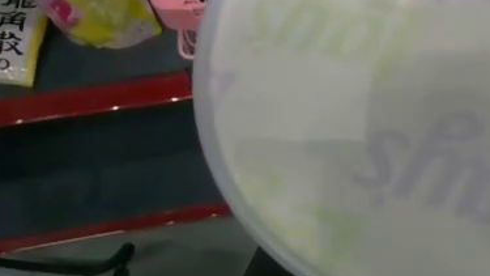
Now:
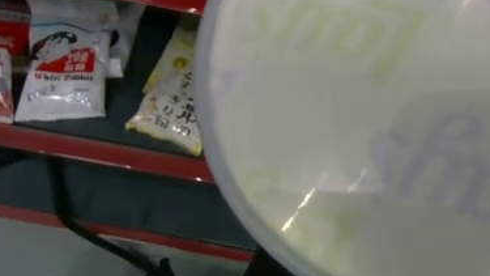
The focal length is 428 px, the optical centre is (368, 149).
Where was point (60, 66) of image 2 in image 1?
out of view
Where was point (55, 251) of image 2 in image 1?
out of view
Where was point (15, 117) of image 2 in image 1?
out of view
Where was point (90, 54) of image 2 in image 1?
out of view
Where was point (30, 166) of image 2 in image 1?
out of view
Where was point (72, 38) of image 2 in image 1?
out of view
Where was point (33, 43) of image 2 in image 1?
out of view
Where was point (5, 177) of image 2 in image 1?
out of view
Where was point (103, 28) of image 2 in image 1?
out of view
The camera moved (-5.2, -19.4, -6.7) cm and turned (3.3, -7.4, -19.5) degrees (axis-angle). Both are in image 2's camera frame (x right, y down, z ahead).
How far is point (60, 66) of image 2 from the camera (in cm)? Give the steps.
In image 1: out of view, so can't triangulate
Depth: about 69.8 cm
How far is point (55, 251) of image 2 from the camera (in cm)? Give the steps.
In image 1: out of view, so can't triangulate
Depth: about 105.2 cm
